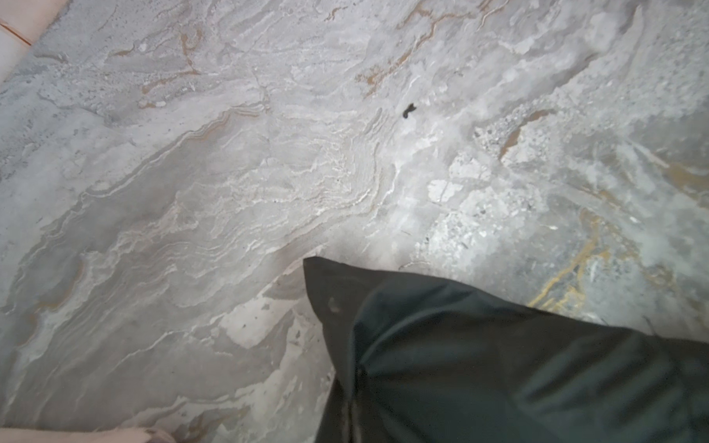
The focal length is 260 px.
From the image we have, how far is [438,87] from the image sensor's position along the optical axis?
0.146m

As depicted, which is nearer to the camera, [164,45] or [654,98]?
[654,98]

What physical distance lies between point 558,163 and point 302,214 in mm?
131

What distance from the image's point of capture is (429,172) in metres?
0.136

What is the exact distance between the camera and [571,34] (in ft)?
0.490

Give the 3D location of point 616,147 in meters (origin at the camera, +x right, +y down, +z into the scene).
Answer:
(0.131, -0.035, 0.135)

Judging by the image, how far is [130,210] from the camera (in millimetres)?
140

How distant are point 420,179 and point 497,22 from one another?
9.9 cm

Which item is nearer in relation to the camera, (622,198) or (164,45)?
(622,198)

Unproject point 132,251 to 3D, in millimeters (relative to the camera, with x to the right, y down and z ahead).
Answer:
(-117, 15, 135)

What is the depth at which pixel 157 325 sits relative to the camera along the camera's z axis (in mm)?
126

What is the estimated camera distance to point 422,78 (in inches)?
5.82

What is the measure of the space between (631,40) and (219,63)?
23.0cm

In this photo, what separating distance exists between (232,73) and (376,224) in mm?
119

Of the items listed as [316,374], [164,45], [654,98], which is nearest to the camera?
[316,374]

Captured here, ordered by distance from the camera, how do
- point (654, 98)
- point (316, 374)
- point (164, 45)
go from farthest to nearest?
point (164, 45) → point (654, 98) → point (316, 374)

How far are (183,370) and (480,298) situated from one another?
14.3 centimetres

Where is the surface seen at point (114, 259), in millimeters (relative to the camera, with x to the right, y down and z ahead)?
(-126, 19, 135)

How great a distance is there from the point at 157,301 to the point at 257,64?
0.133m

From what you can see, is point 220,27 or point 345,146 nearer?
point 345,146

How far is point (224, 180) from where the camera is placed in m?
0.141

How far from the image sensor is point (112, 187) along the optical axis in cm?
14.3

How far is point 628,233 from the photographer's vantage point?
12.5 centimetres
